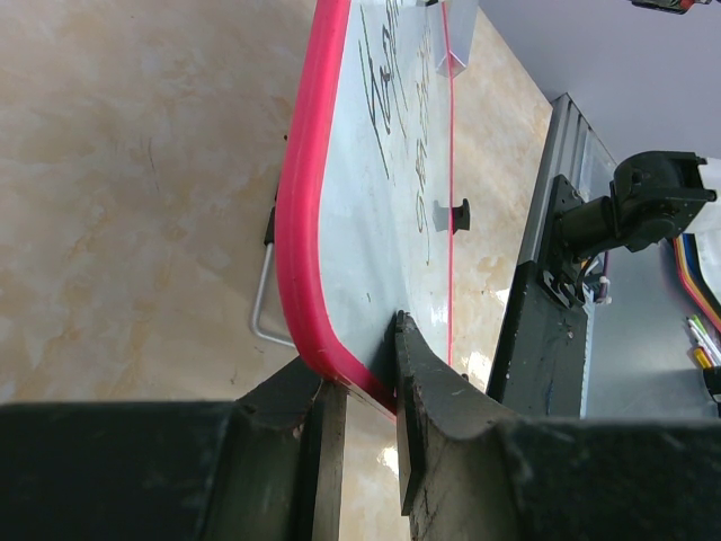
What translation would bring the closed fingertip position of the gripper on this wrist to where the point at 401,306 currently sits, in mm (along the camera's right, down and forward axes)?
(11, -7, 4)

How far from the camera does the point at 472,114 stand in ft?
1.660

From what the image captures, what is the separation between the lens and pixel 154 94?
0.257 meters

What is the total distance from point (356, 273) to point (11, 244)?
185mm

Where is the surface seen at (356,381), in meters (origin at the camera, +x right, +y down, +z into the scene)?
(-0.002, 0.023, 0.090)

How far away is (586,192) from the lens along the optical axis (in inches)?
25.65

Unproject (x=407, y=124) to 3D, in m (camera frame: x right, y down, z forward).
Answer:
(0.017, -0.060, 0.179)

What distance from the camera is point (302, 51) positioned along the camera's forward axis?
13.62 inches

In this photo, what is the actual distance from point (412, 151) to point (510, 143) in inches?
16.02

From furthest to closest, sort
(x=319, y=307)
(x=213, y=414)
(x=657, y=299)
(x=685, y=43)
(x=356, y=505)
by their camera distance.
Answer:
(x=657, y=299), (x=685, y=43), (x=356, y=505), (x=319, y=307), (x=213, y=414)

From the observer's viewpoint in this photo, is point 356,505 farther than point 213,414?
Yes

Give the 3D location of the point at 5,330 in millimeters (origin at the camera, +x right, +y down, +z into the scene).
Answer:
(-154, 25, 186)

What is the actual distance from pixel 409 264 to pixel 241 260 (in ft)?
0.421

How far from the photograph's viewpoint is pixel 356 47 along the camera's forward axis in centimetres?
9.9

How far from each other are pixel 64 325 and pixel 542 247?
46.3cm

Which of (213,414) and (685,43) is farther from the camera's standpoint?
(685,43)

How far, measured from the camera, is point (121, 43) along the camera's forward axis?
25.3cm

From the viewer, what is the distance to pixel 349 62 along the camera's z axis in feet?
0.306

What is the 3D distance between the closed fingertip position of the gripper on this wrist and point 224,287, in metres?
0.133

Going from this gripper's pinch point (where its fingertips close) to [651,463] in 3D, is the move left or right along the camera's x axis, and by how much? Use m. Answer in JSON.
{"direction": "right", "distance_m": 0.019}

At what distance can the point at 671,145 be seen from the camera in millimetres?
723

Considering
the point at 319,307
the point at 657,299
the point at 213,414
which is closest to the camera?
the point at 213,414

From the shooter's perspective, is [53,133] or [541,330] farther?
[541,330]

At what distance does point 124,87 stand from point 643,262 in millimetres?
778

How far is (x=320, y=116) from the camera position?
3.06 inches

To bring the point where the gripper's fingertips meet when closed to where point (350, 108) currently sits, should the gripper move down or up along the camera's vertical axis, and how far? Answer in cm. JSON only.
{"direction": "up", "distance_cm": 5.4}
